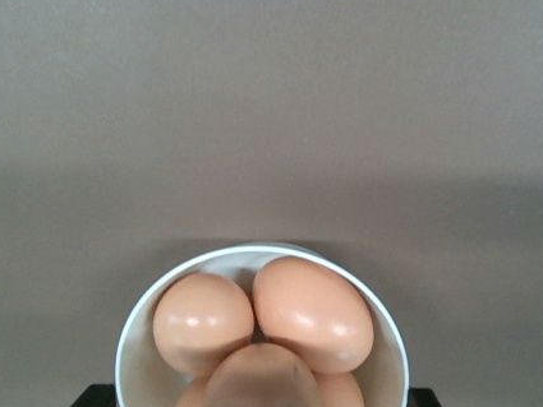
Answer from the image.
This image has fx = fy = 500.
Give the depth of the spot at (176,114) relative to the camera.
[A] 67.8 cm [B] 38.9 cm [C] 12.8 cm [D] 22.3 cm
[D]
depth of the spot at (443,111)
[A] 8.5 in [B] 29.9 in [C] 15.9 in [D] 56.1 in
[A]
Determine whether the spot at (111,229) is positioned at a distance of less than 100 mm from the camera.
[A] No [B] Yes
[A]
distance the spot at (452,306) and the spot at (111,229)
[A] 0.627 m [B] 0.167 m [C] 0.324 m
[B]
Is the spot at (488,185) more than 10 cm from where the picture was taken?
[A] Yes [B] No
[A]
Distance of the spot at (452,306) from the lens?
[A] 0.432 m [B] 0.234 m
[B]
